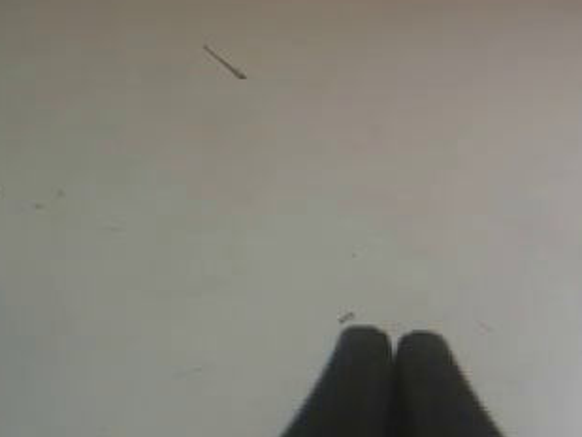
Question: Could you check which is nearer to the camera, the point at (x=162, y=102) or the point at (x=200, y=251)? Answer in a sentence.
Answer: Between the point at (x=162, y=102) and the point at (x=200, y=251), the one closer to the camera is the point at (x=200, y=251).

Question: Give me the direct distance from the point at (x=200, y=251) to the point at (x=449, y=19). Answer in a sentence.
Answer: The distance separating the point at (x=200, y=251) and the point at (x=449, y=19) is roughly 26.6 cm.

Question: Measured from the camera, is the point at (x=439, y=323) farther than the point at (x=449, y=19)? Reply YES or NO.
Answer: NO

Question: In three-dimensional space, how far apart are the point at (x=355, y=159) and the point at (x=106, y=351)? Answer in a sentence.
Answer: The point at (x=355, y=159) and the point at (x=106, y=351) are 15.6 cm apart.

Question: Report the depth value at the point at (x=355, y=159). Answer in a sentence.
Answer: The camera sees the point at (x=355, y=159) at a depth of 43.2 cm.

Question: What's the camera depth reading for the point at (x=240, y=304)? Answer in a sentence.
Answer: From the look of it, the point at (x=240, y=304) is 35.1 cm from the camera.

